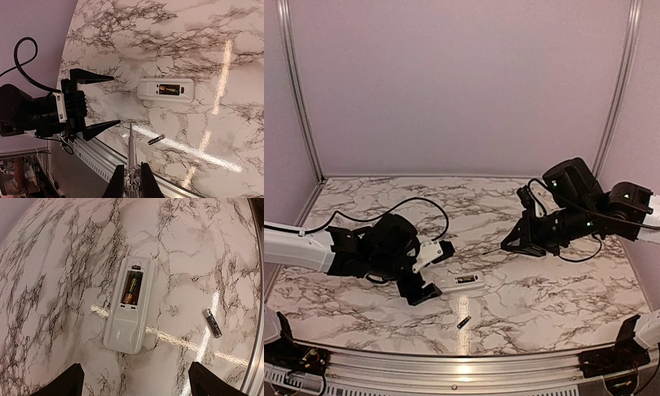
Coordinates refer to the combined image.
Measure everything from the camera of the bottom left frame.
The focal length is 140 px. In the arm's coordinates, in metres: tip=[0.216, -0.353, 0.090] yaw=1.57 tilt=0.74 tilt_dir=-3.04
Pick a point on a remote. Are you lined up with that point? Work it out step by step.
Remote: at (130, 306)
Spot straight below the gripper: (142, 359)
Offset right in the image ≈ -0.012 m
Offset up in the image ≈ 0.067 m
Image right, in the arm's axes = (cos(yaw), sin(yaw)) = (cos(1.57), sin(1.57)) = (0.001, 1.000)
Image up, in the arm's axes = (-sin(yaw), cos(yaw)) = (-1.000, 0.001)
Move = offset right × image right + offset up × image up = -0.012 × (0.001, 1.000) + 0.067 × (-1.000, 0.001) = (-0.067, -0.012) m
New position = tip + move = (0.216, -0.353) + (-0.067, -0.012) = (0.149, -0.365) m
Length of the move = √((-0.067)² + (-0.012)²) = 0.068 m
Lined up (within 0.02 m)? 0.068 ≥ 0.02, so no
